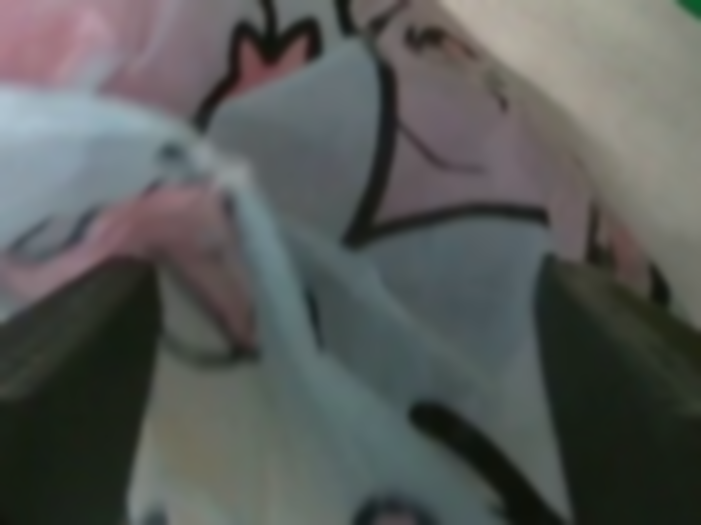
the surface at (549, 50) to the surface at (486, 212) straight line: 0.058 m
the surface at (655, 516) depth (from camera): 0.097 m
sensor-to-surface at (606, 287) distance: 0.125 m
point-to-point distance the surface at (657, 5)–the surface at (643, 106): 0.023 m
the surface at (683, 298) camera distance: 0.222 m
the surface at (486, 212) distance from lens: 0.174 m
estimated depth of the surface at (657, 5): 0.200 m
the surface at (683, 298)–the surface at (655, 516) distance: 0.134 m
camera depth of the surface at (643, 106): 0.209 m
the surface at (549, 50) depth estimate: 0.210 m
